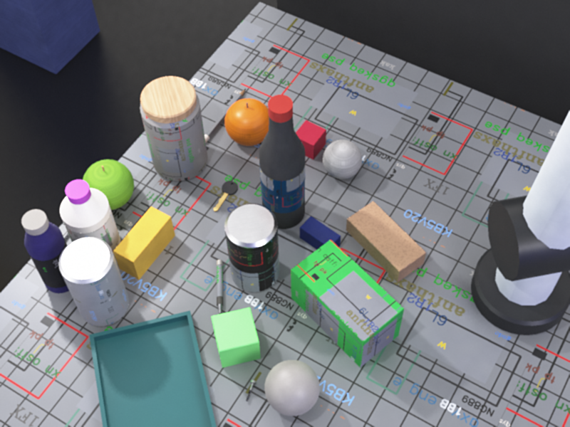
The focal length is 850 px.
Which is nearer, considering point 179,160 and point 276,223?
point 276,223

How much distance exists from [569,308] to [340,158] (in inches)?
14.51

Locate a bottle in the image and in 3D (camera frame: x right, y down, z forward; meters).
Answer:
[45,248], at (-0.298, 0.044, 1.057)

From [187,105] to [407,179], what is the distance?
0.340 metres

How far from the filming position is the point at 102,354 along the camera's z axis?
109.0 cm

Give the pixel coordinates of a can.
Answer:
(253,247)

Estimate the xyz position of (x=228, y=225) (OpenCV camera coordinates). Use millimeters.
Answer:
(-70, 15, 1054)

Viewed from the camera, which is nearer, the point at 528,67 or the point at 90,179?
the point at 90,179

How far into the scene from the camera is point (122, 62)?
2671 millimetres

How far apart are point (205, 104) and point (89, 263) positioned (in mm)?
394

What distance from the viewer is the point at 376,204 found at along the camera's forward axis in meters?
1.179

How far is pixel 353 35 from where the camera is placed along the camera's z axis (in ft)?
4.929

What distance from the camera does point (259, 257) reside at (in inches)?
41.85

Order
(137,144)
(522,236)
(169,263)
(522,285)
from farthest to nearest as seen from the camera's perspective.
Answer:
(137,144) → (169,263) → (522,285) → (522,236)

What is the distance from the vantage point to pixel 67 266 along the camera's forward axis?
102.6 cm

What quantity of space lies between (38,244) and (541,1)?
78.2 cm

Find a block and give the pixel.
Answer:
(312, 138)

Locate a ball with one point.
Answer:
(342, 159)

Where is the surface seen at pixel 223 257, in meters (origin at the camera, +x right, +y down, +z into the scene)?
(-0.085, 0.060, 1.172)

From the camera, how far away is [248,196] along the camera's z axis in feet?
4.030

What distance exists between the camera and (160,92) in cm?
114.9
